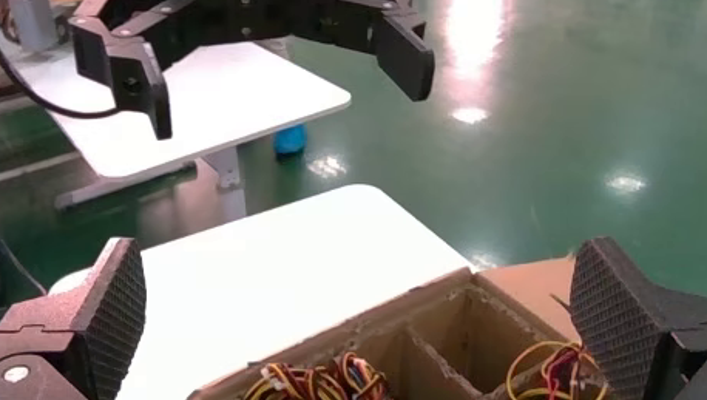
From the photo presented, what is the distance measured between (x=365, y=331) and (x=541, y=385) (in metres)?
0.134

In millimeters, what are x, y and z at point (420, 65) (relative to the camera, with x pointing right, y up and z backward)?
(27, 55, -279)

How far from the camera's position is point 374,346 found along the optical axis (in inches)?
20.76

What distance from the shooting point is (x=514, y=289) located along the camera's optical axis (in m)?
0.570

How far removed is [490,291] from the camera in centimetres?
56.7

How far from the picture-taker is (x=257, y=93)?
1.638 m

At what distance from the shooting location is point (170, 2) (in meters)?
0.295

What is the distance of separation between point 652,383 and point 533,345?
39.7 centimetres

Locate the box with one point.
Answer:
(378,352)

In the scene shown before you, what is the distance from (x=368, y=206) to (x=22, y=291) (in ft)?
3.747

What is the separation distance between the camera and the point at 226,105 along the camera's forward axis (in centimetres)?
156.1

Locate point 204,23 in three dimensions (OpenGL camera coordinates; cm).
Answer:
(-6.9, 8.1, -31.1)

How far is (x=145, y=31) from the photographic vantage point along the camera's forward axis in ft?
0.880

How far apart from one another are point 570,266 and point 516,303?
117 mm

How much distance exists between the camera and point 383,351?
1.749ft

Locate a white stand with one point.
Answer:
(269, 277)
